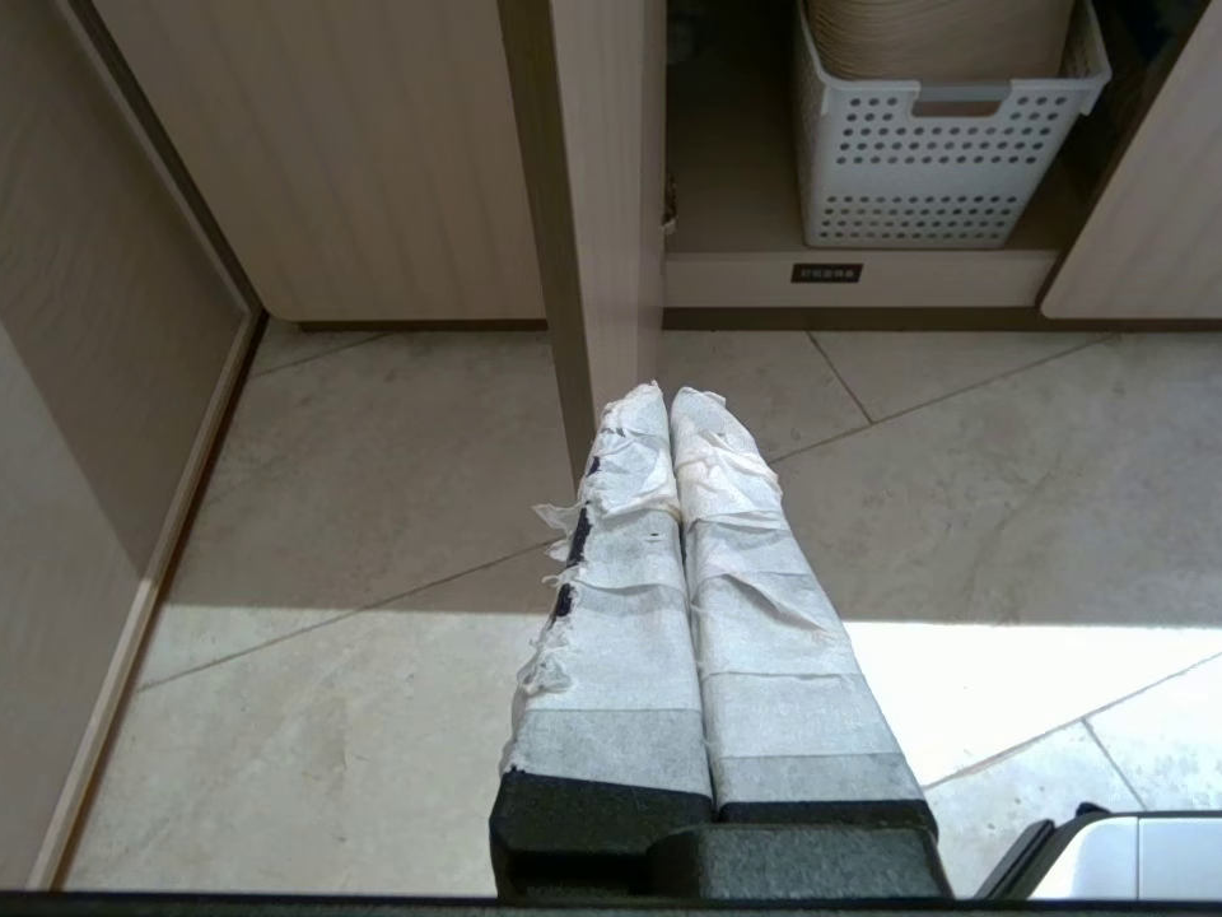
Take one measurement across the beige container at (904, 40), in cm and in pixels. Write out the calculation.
True size: about 22.8 cm
Edges: (815, 40), (1064, 40)
Size in pixels = 1064 - 815 = 249 px
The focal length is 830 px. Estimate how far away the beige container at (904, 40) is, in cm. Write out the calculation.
Depth = focal length * true size / size in pixels = 830 * 22.8 / 249 = 76.0 cm
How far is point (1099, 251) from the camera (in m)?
0.782
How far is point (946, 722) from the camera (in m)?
0.695
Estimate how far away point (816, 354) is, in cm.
91.6
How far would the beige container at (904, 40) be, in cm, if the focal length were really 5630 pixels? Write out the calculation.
Depth = focal length * true size / size in pixels = 5630 * 22.8 / 249 = 515.5 cm
